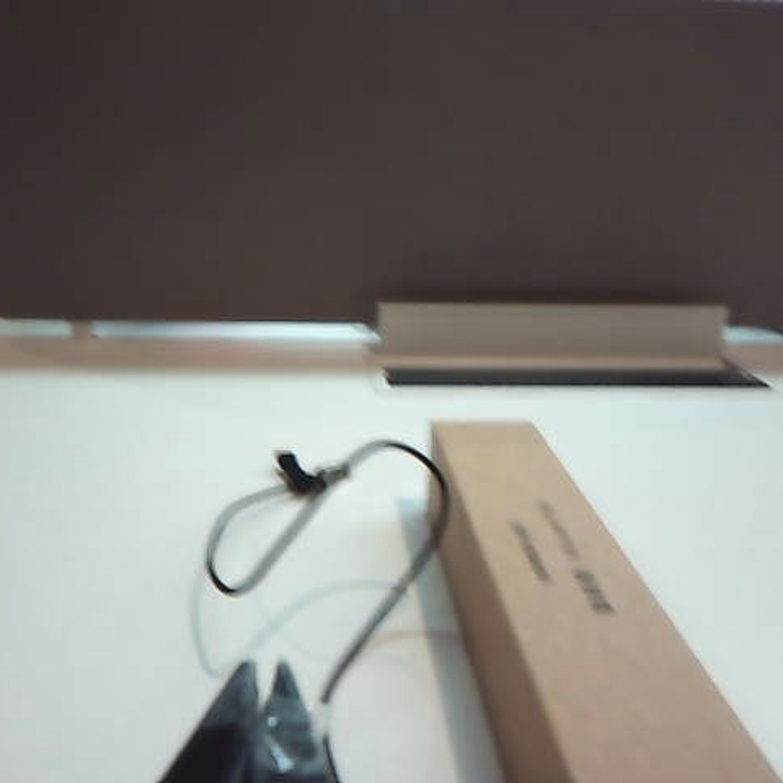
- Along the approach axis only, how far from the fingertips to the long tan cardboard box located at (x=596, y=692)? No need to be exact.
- 11 cm
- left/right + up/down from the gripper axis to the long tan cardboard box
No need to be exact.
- 10 cm to the right and 14 cm down
